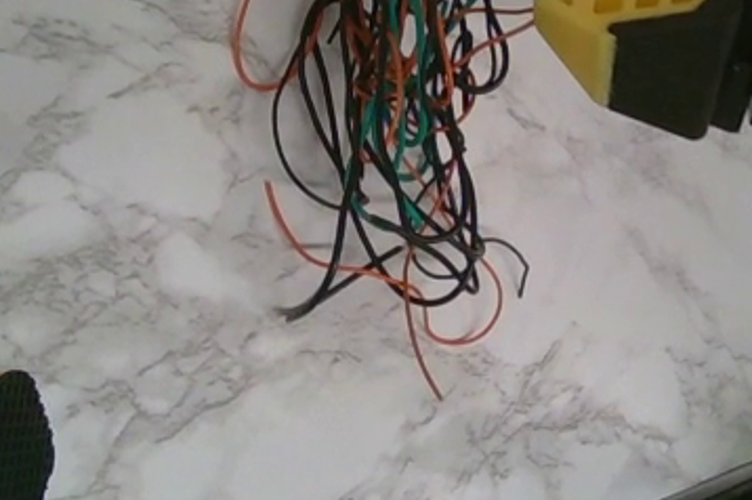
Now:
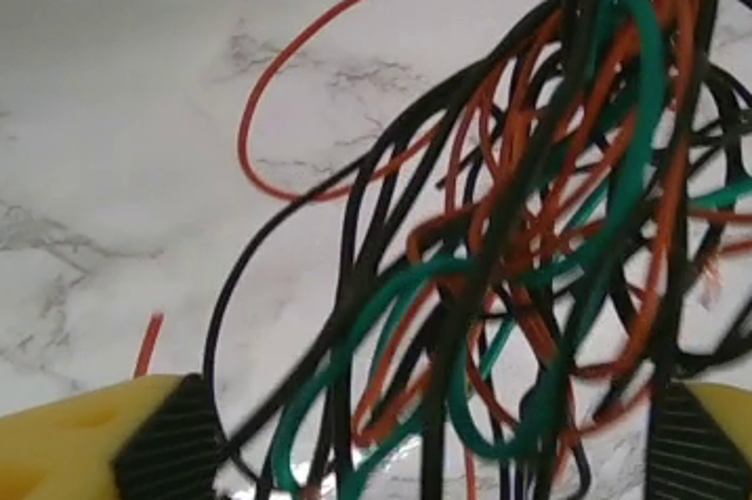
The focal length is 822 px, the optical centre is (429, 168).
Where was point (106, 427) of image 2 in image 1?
on the gripper
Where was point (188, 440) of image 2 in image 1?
on the gripper
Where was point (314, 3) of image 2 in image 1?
out of view
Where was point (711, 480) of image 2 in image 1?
on the gripper
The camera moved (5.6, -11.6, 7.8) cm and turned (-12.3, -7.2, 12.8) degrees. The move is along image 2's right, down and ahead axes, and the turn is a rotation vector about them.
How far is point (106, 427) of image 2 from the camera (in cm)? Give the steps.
Match in image 1: it moves with the camera, so can't triangulate
Estimated depth ≈ 7.7 cm
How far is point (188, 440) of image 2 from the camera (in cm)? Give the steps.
Match in image 1: it moves with the camera, so can't triangulate
Estimated depth ≈ 8.5 cm
